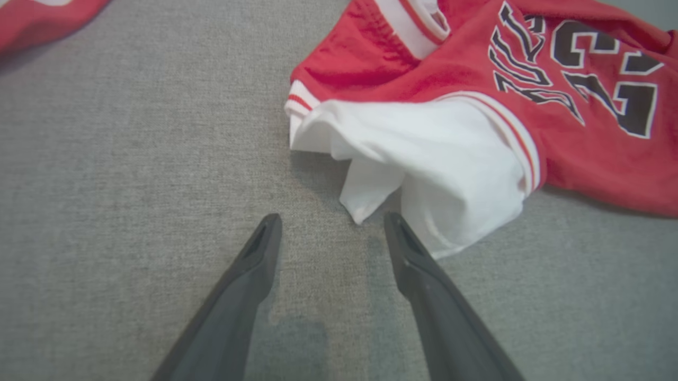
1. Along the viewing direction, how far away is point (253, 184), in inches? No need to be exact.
5
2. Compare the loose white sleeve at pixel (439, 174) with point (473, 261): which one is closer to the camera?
loose white sleeve at pixel (439, 174)
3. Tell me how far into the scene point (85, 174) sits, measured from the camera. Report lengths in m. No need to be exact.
0.10
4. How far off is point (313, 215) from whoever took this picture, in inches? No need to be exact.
5
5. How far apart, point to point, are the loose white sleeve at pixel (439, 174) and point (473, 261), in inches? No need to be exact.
3
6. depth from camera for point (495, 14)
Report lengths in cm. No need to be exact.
17
